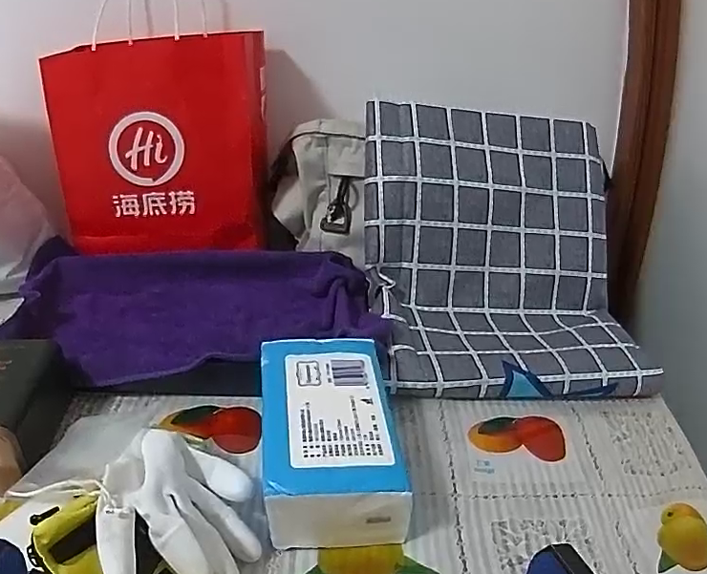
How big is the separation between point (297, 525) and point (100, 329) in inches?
12.81

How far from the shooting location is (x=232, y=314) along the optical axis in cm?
58.3

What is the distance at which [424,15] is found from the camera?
2.187ft

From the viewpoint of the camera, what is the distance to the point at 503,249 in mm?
598

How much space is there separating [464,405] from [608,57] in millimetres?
526

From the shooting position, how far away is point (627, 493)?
1.317ft

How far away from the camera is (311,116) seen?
715mm

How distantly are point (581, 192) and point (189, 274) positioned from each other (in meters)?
0.439

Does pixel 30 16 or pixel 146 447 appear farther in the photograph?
pixel 30 16

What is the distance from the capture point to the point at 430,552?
35.2cm

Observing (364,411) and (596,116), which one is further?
(596,116)

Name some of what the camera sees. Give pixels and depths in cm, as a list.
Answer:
- blue tissue pack (332, 443): 35.4 cm

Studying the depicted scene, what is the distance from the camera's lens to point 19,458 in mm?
347

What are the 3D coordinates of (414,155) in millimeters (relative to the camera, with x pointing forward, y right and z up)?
(574, 61, 131)

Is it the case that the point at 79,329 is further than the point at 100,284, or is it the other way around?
the point at 100,284

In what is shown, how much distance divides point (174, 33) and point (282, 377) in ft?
1.557

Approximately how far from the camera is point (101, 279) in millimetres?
620

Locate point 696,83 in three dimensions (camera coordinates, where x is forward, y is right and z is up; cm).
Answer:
(61.2, 42.7, 26.4)
